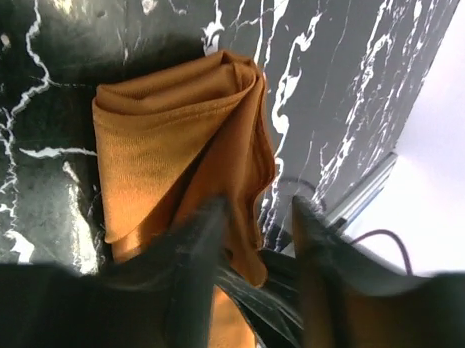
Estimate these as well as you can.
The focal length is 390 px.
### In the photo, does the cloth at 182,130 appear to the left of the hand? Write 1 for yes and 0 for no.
1

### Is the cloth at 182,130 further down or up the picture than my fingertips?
The cloth at 182,130 is further up in the picture.

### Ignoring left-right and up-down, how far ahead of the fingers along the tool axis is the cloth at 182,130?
That'd be 0.020m.

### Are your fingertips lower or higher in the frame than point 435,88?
The fingertips are lower in the frame.

